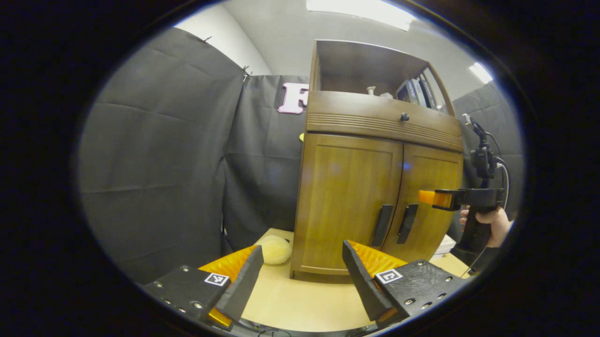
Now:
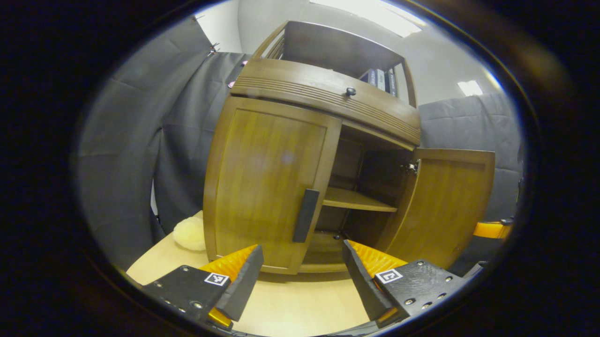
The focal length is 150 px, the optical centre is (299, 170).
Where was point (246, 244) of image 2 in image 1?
[338, 248]
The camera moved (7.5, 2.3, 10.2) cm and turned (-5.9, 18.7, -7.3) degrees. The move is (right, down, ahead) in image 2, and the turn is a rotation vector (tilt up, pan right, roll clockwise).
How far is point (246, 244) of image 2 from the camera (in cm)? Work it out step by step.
Same point in image 1: (338, 248)
Lens distortion: too large to triangulate
Depth: about 28.1 cm
